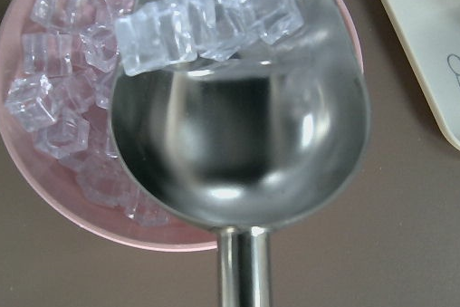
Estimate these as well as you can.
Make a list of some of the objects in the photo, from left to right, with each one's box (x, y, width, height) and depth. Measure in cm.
clear plastic ice cube: [5, 74, 55, 58], 23.4 cm
clear plastic ice cube: [22, 33, 51, 44], 25.3 cm
clear plastic ice cube: [34, 110, 56, 49], 25.1 cm
clear plastic ice cube: [53, 69, 44, 44], 26.4 cm
clear plastic ice cube: [76, 155, 55, 52], 25.9 cm
clear plastic ice cube: [81, 24, 37, 48], 25.9 cm
clear plastic ice cube: [123, 184, 47, 43], 25.8 cm
clear plastic ice cube: [200, 0, 57, 62], 14.8 cm

